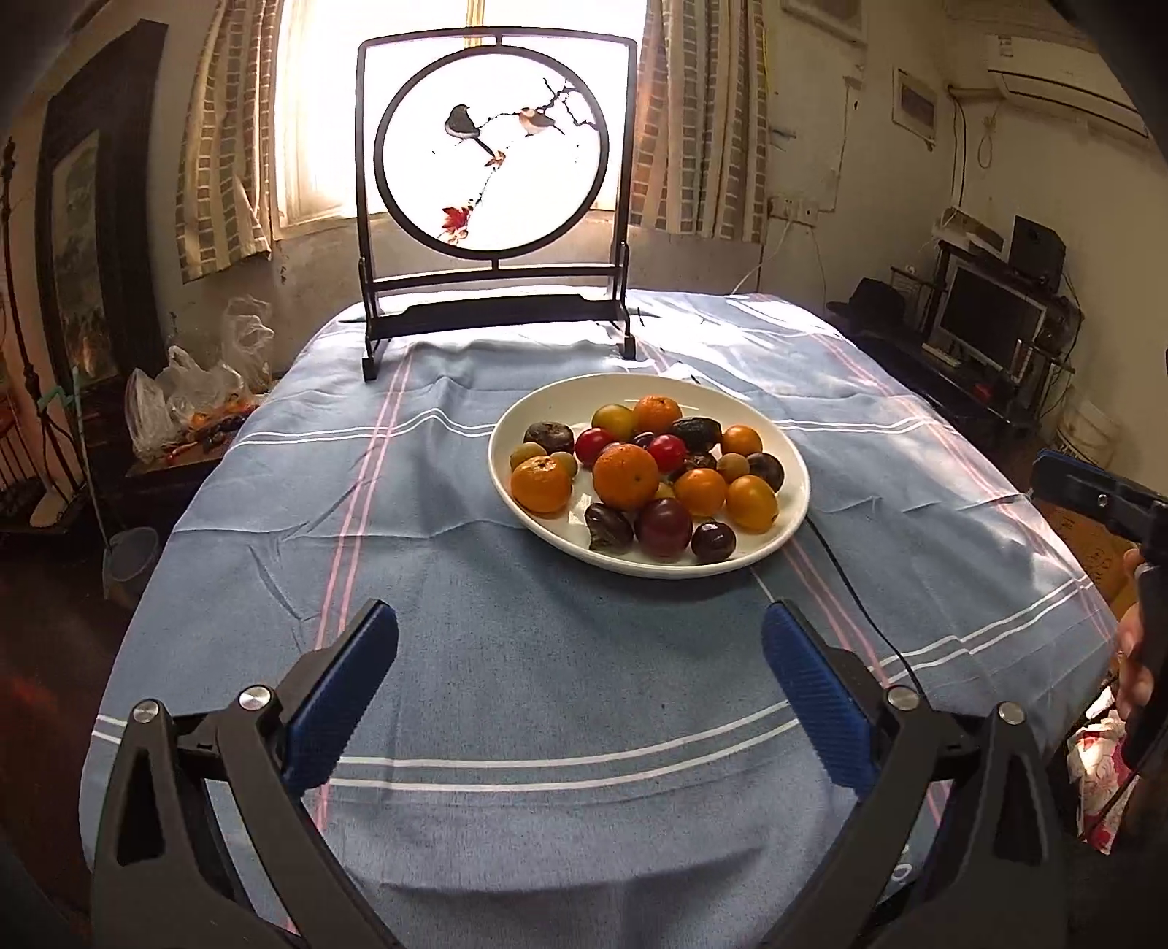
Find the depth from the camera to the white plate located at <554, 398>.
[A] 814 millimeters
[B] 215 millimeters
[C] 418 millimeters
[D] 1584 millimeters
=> [C] 418 millimeters
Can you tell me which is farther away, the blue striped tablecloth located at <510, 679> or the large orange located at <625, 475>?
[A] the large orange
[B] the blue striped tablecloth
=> [A] the large orange
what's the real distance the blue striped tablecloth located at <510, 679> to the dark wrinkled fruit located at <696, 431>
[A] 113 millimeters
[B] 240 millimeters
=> [B] 240 millimeters
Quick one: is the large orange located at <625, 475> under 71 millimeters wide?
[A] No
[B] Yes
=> [B] Yes
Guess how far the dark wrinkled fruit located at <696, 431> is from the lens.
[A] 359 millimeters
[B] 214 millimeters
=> [A] 359 millimeters
